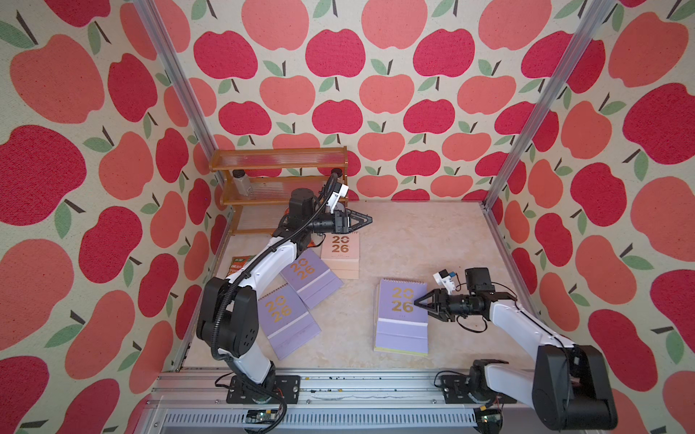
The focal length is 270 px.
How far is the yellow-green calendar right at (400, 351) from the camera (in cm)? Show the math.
Opposite edges: (372, 348), (427, 354)
Real size ~ 16.3 cm
Size in the image = sqrt((427 - 372)**2 + (354 - 348)**2) = 55 px
Distance from the camera = focal length * real size / size in the image = 270 * 16.3 / 55 = 80.0 cm
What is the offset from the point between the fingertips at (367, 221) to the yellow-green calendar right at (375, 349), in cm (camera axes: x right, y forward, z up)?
2.8, 3.4, -38.3
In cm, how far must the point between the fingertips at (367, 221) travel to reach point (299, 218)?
20.2
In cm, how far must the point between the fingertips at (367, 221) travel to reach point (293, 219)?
21.3
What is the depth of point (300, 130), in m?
1.002
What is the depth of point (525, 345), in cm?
51.9
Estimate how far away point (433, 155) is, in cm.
109.2
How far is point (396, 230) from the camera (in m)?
1.126
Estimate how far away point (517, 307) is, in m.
0.589
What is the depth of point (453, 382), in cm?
75.9
